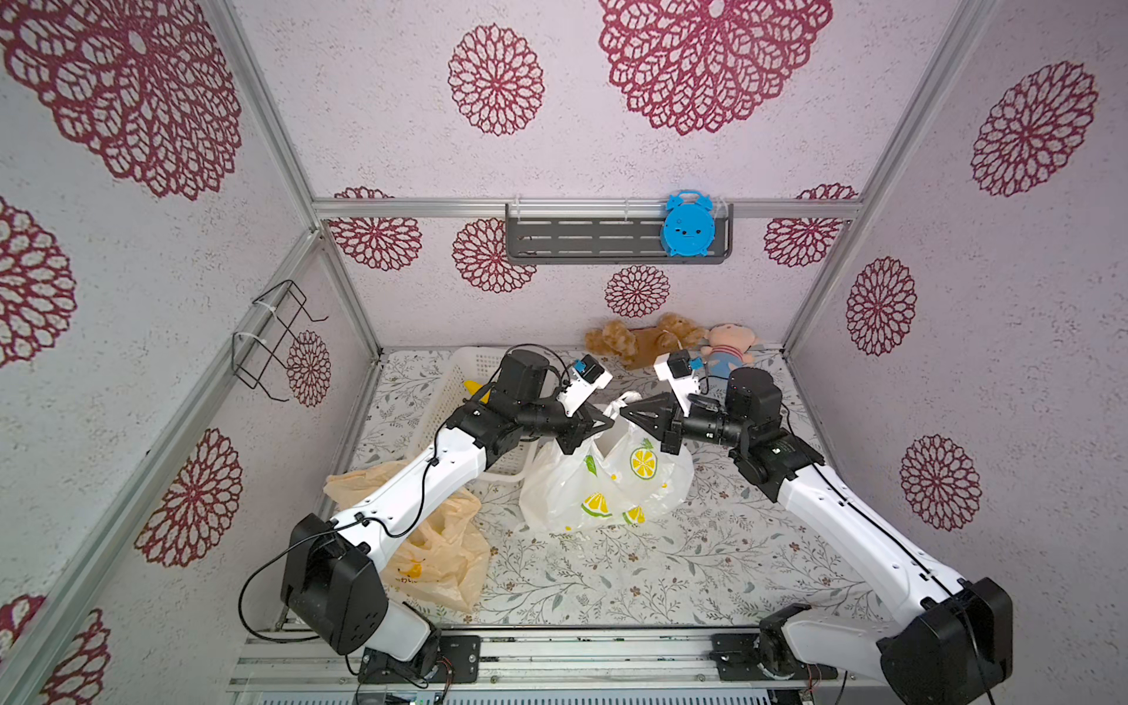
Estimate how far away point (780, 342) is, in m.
1.286
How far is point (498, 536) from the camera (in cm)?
89.7
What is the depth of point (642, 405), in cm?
67.0
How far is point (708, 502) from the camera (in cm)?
94.5
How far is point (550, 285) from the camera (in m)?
1.127
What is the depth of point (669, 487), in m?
0.850
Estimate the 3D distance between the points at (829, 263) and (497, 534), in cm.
99.7
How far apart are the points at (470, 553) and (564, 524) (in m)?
0.193
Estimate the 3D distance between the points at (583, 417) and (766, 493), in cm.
27.1
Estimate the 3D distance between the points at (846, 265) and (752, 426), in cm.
71.4
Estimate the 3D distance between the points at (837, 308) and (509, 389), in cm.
91.7
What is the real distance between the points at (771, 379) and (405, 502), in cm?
47.4
